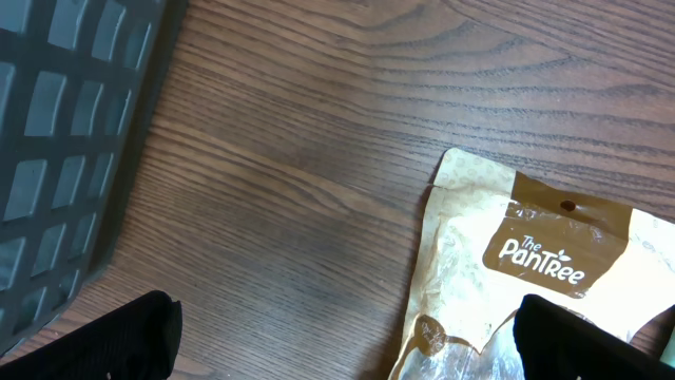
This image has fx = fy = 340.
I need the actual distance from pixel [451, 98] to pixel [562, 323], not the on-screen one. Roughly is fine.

My estimate is 0.16 metres.

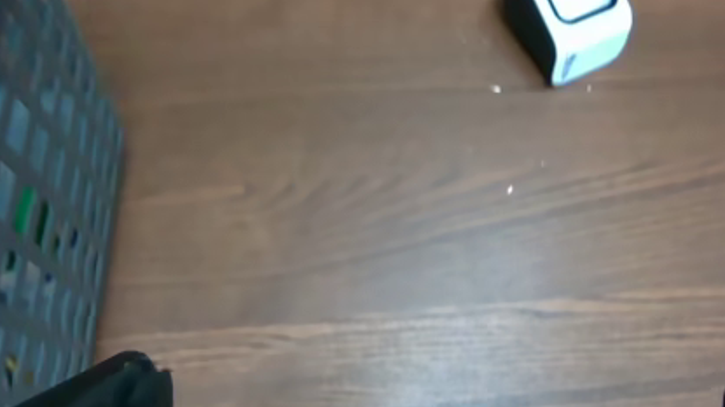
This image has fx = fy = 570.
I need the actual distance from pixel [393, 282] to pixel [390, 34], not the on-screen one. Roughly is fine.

My estimate is 0.25 metres.

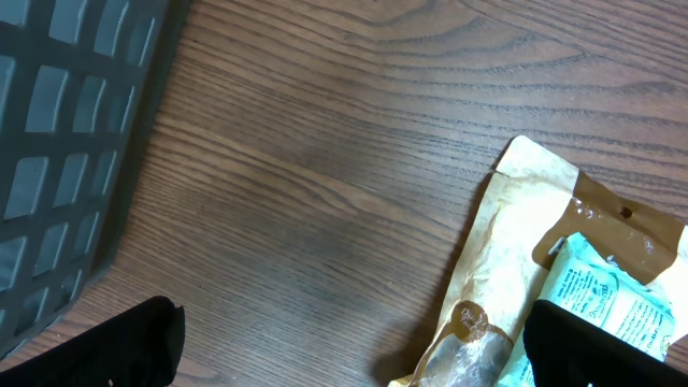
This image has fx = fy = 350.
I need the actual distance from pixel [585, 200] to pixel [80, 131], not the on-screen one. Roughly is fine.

My estimate is 0.26 metres.

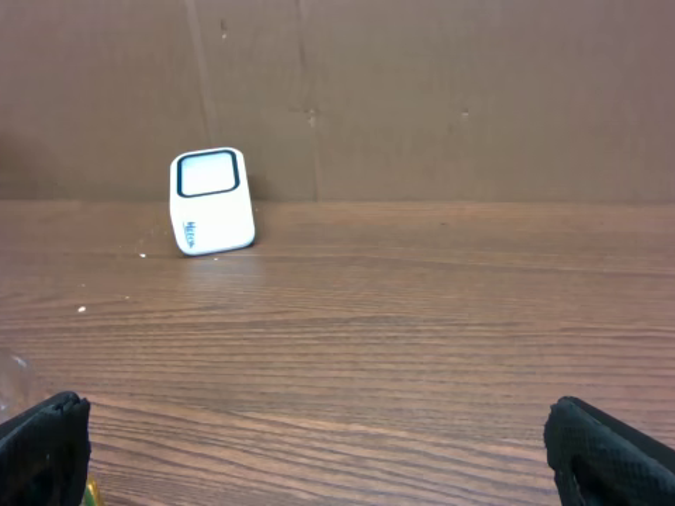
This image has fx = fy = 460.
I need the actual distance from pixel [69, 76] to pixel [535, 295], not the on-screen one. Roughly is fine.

My estimate is 0.66 metres.

